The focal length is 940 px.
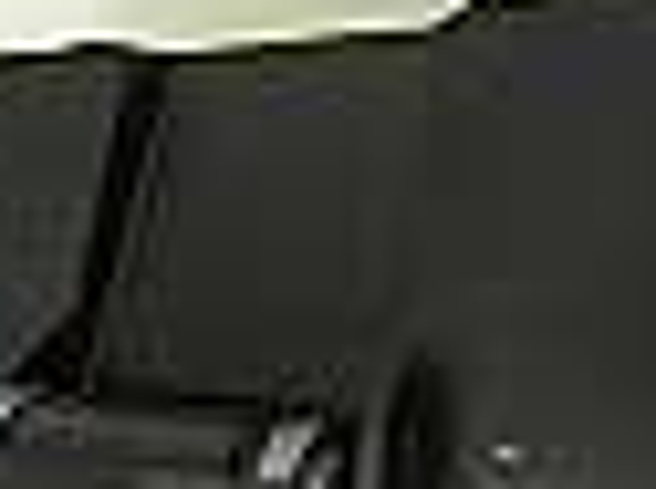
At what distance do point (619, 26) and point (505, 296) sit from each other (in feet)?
0.47

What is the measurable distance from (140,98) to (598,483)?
1.146ft

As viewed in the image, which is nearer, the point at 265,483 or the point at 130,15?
the point at 265,483

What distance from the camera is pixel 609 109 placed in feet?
1.57

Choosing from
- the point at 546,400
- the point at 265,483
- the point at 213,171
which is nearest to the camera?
the point at 265,483

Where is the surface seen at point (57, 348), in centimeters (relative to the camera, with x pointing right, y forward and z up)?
(-15.7, 53.2, -6.1)

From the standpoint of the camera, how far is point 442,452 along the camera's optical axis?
442mm

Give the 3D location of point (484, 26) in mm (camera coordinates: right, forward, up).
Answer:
(76, 505, 110)

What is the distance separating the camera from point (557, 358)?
44.9cm

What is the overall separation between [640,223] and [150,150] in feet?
0.96

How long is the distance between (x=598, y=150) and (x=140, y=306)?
0.861 feet

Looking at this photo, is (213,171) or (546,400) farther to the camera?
(213,171)

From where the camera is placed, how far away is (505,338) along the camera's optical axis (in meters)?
0.46

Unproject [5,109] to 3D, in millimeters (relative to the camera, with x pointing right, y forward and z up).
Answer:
(-217, 612, 93)

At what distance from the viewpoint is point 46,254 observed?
1.828ft

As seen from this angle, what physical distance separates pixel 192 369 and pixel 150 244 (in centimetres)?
9.1

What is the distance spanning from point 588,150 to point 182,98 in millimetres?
264

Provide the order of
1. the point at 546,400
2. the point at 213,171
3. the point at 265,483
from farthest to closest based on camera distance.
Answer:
the point at 213,171, the point at 546,400, the point at 265,483

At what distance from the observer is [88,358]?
0.55 m

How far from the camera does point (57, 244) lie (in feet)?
1.83

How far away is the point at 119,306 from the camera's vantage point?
22.16 inches

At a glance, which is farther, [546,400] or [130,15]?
[130,15]

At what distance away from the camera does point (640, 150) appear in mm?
470
